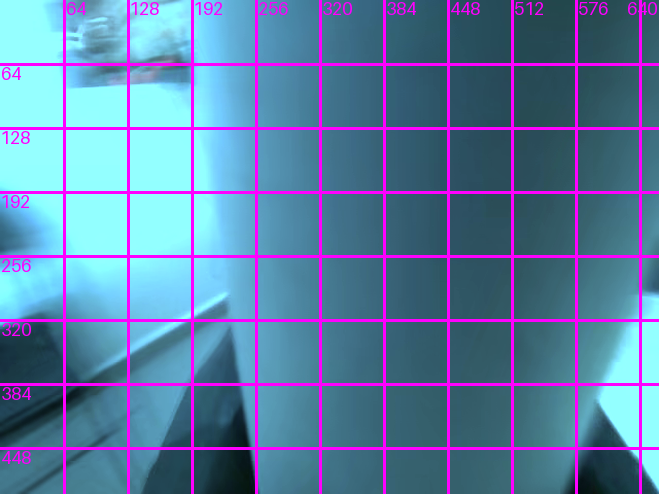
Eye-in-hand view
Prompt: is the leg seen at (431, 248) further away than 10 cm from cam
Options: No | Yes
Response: No

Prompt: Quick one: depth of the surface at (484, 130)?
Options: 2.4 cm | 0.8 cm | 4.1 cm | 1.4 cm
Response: 4.1 cm

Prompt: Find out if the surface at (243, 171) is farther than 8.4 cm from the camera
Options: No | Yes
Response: No

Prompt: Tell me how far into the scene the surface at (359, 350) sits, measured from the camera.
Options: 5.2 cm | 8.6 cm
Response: 5.2 cm

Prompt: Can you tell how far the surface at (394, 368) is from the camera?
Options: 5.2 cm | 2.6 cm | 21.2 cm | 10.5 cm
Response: 5.2 cm

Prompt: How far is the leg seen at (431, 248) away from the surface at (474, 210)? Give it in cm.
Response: 0.6 cm

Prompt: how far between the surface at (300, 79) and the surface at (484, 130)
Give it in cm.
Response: 2.0 cm

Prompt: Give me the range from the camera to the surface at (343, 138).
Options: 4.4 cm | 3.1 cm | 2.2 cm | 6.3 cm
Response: 4.4 cm

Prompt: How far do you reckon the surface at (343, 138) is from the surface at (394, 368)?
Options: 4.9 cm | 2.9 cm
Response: 2.9 cm

